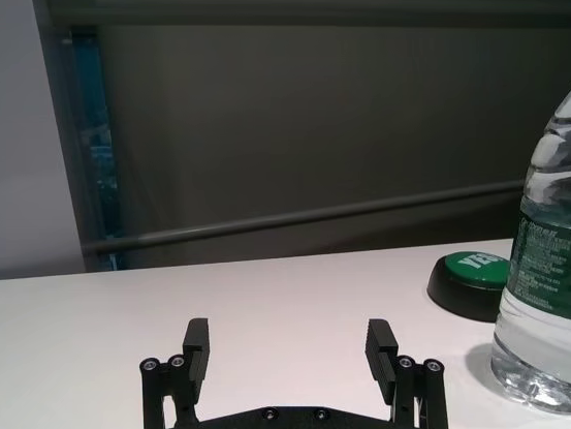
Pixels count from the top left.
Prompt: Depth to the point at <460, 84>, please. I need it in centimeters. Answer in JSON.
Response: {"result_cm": 98.0}

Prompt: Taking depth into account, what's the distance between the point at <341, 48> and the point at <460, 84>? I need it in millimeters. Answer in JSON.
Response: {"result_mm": 320}

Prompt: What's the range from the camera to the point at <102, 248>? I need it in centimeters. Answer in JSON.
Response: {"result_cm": 63.9}

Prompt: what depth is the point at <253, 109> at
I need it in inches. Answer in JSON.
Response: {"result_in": 33.6}

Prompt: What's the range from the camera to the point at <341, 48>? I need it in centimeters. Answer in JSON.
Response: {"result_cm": 86.8}

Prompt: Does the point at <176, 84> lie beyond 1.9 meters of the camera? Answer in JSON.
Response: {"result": false}

